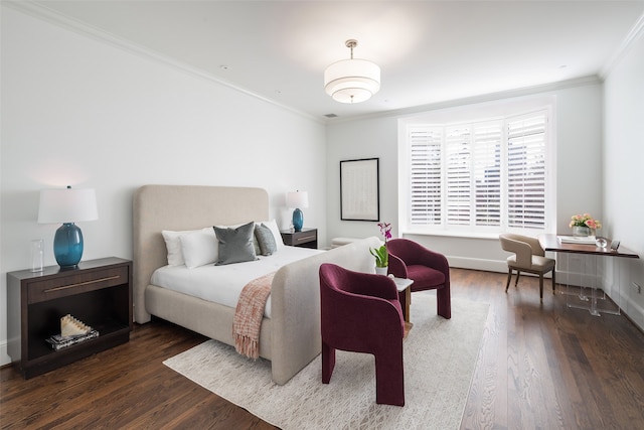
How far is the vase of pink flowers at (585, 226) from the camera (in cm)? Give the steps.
Endpoints: (569, 224), (601, 225)
True size ≈ 39.4 cm
Size in the image = sqrt((601 - 569)^2 + (225 - 224)^2) = 32 px
Focal length ≈ 310 px
Depth = focal length * true size / size in the image = 310 * 39.4 / 32 = 381.7 cm
